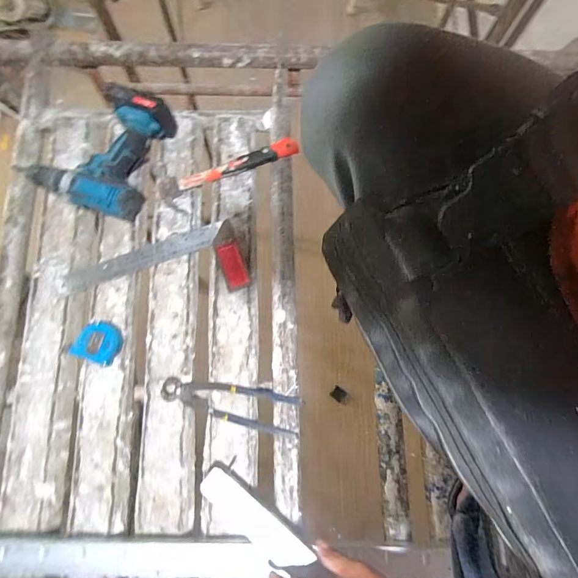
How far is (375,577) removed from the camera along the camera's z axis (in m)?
0.402

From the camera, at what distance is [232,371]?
57.8 centimetres

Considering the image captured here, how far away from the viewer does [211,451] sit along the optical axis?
54.6 cm

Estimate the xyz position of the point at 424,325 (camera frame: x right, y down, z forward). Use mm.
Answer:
(64, 17, 171)

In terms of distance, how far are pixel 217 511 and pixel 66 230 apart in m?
0.513

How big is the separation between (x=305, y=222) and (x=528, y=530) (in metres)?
2.164

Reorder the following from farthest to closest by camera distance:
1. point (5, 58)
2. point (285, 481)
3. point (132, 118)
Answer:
point (5, 58)
point (132, 118)
point (285, 481)

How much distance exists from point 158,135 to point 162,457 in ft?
1.740

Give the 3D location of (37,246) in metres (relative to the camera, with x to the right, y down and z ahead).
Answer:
(-0.422, -0.071, 0.609)

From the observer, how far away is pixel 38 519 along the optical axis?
521mm

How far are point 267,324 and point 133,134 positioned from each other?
1.744m

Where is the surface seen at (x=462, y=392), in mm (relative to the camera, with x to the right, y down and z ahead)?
(79, 47, 165)

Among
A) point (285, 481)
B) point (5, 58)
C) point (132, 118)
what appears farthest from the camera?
point (5, 58)

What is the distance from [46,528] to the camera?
0.522 metres

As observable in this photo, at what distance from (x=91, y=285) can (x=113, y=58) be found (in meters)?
0.460

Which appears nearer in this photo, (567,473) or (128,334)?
(567,473)

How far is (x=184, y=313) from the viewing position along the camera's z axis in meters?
0.591

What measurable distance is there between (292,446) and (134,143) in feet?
1.817

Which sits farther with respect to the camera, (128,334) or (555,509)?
(128,334)

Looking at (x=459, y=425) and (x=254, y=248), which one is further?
(x=254, y=248)

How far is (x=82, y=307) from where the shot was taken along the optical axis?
593 millimetres

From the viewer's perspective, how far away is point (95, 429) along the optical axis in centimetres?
55.3

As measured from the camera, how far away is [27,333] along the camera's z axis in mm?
583
